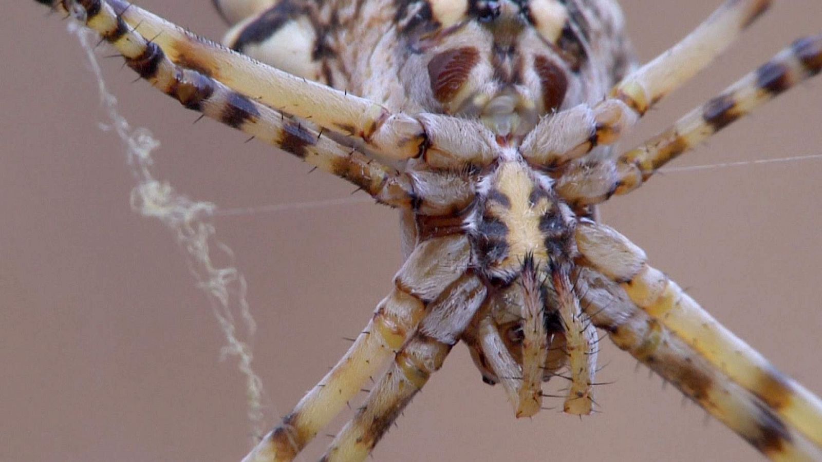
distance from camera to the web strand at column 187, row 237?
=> Roughly 4.3 cm.
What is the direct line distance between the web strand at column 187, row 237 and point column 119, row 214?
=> 1.1 cm or so.
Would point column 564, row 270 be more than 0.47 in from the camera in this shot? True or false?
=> true
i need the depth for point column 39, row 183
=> About 5.0 cm.
